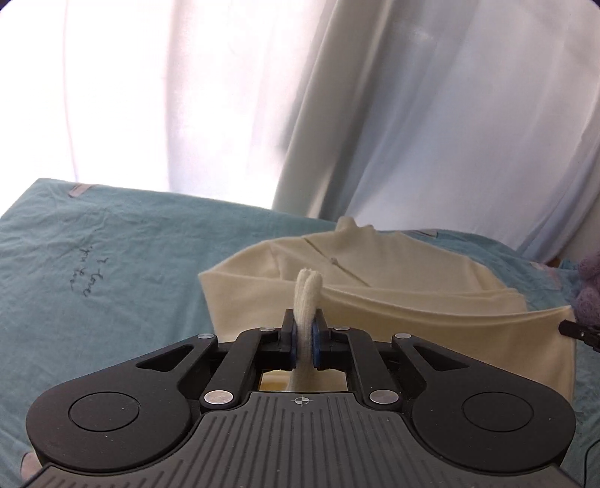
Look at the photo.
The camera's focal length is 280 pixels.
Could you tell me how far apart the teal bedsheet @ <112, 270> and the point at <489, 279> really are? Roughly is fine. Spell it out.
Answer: twenty-one inches
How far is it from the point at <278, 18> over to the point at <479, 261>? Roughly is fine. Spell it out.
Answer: twenty inches
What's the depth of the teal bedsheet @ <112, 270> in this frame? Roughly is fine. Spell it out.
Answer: eleven inches
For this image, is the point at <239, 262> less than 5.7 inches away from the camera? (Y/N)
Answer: N
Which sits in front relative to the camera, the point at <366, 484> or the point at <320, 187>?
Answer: the point at <366, 484>
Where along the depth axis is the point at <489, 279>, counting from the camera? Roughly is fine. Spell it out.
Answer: fifteen inches
